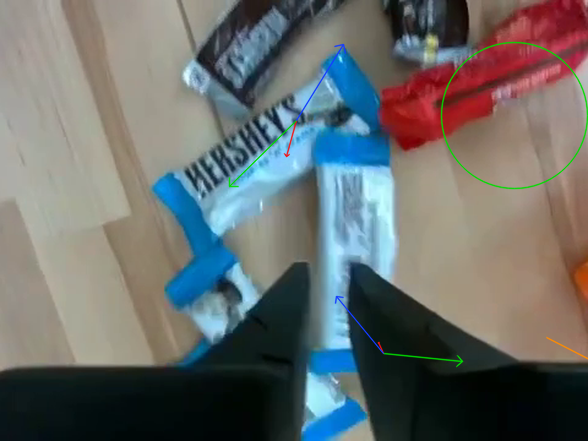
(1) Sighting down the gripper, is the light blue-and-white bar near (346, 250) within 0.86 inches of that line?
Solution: Yes
